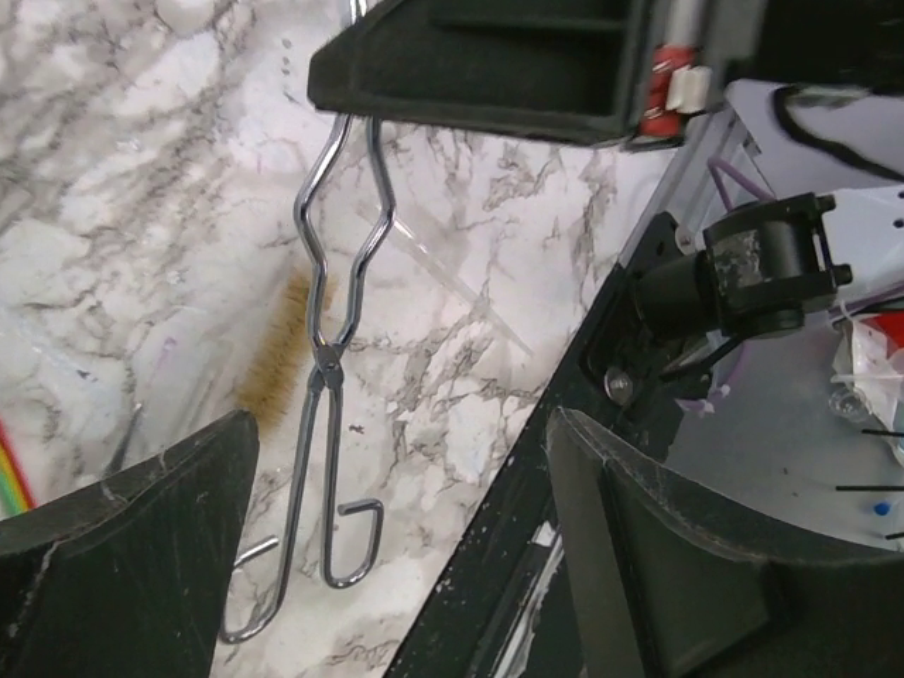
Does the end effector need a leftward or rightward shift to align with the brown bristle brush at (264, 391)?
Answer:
left
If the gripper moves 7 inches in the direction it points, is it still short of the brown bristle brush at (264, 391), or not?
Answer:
No.
